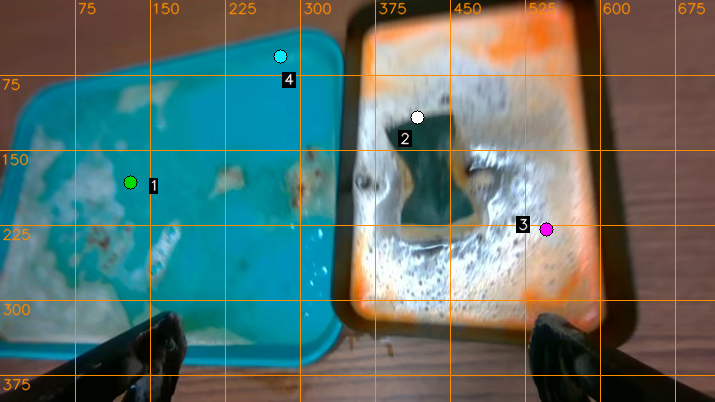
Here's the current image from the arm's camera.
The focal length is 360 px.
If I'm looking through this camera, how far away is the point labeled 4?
Close to 37.2 cm.
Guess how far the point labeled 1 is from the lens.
About 38.3 cm from the camera.
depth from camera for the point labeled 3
About 25.6 cm.
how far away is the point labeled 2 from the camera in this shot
It's about 27.9 cm away.
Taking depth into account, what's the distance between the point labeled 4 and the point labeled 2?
Close to 17.7 cm.
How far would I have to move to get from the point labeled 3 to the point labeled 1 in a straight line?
~39.8 cm
